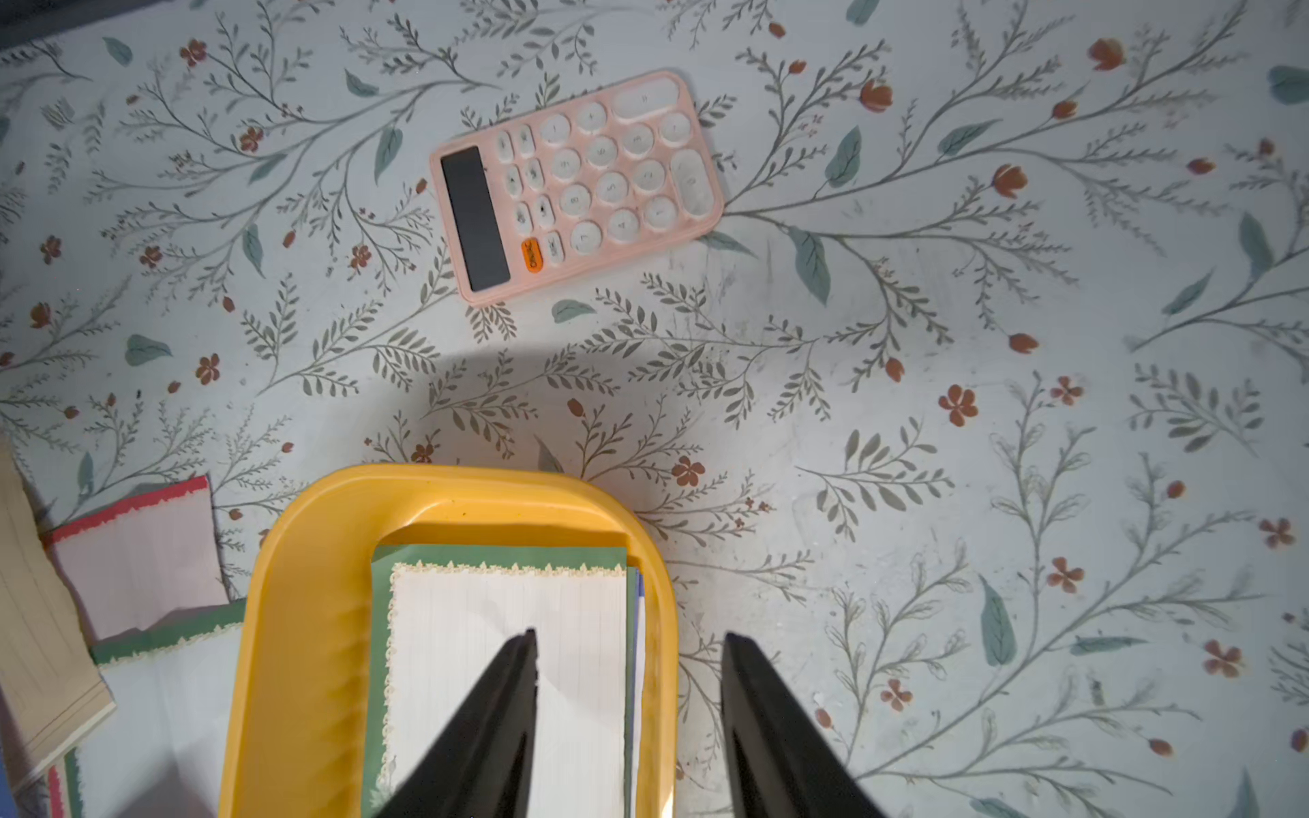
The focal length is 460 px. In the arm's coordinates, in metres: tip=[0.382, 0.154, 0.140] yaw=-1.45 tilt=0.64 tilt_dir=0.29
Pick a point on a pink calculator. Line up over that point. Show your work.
Pink calculator: pixel (566, 191)
Where the gripper would land: (660, 594)
Offset right in the picture ≈ -0.052 m
Offset up in the picture ≈ 0.171 m
Picture right, in the arm's axes = (cos(yaw), sin(yaw)) = (cos(-1.45), sin(-1.45)) = (0.121, -0.993)
Picture up, in the arm's axes = (-sin(yaw), cos(yaw)) = (0.993, 0.121)
Move = offset right × picture right + offset up × picture up = -0.052 × (0.121, -0.993) + 0.171 × (0.993, 0.121) = (0.164, 0.072) m
New position = tip + move = (0.382, 0.154) + (0.164, 0.072) = (0.546, 0.226) m
Distance to move = √(0.164² + 0.072²) = 0.179 m
Lined up already (within 0.02 m)? 0.179 ≥ 0.02, so no
